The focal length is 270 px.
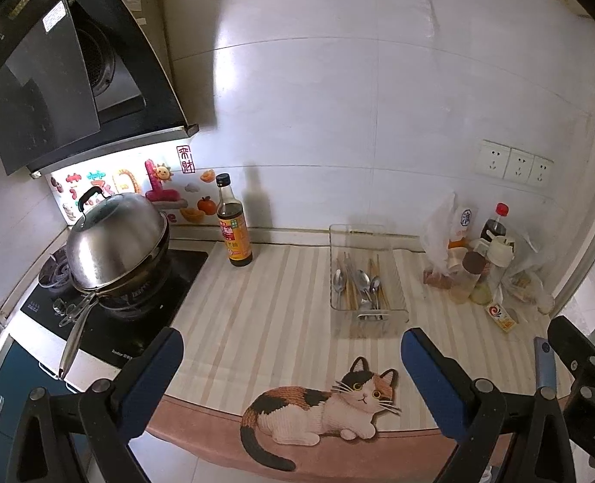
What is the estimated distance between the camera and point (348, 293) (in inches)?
23.48

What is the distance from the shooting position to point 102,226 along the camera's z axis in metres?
0.447

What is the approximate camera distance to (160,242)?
1.778ft

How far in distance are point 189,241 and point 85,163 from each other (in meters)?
0.493

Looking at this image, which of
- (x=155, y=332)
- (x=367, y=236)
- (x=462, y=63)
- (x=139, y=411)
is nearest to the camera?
(x=139, y=411)

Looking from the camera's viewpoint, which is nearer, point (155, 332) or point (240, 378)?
point (240, 378)

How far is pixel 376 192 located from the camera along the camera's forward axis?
624 millimetres

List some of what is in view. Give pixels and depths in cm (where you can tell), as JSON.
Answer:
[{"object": "soy sauce bottle", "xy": [235, 222], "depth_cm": 60.3}, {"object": "clear plastic bin", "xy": [369, 326]}, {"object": "steel lid", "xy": [116, 248], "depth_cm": 46.0}]

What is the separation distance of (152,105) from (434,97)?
59.4cm

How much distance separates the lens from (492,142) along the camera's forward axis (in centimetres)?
46.9

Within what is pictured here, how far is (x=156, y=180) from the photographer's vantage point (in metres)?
0.686

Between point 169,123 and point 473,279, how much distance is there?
29.60 inches

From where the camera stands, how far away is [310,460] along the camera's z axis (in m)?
0.320

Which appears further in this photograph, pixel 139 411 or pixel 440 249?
pixel 440 249

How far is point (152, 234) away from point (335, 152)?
0.454 meters

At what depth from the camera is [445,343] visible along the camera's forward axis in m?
0.471

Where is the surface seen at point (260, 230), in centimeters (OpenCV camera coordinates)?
(-10.5, -3.3, 74.5)

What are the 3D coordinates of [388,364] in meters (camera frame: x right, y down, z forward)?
(0.179, 0.238, 0.453)
